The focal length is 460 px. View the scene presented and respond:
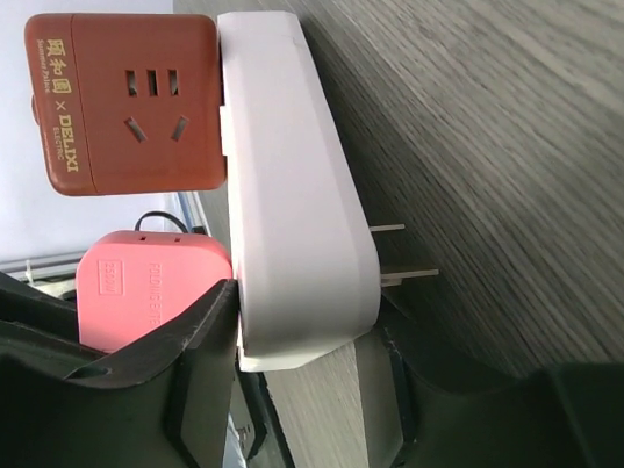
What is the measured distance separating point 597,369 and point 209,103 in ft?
0.443

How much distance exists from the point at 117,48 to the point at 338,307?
0.103 meters

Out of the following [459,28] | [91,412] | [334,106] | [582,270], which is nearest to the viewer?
[91,412]

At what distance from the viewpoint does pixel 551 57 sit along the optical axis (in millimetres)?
87

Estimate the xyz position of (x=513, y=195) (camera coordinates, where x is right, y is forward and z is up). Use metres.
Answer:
(0.044, 0.100, 0.008)

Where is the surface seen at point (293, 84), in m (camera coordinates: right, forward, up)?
(-0.006, 0.141, 0.046)

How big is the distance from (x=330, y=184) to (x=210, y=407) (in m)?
0.060

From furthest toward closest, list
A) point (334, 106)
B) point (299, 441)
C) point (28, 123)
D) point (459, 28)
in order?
point (28, 123) > point (299, 441) > point (334, 106) > point (459, 28)

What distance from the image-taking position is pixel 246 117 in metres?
0.129

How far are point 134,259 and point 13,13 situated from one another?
0.388m

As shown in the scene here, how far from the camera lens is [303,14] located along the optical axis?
17.9cm

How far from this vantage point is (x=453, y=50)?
0.109m

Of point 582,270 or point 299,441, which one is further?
point 299,441

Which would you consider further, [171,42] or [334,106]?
[334,106]

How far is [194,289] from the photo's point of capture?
172mm

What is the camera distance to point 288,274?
100 mm

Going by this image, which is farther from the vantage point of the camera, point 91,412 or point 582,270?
point 582,270

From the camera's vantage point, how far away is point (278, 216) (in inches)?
4.26

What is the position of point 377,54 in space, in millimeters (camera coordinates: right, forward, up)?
(20, 138, 55)

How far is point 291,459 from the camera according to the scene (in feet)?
0.946

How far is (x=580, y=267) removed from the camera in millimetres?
87

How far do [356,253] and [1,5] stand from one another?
1.545 feet
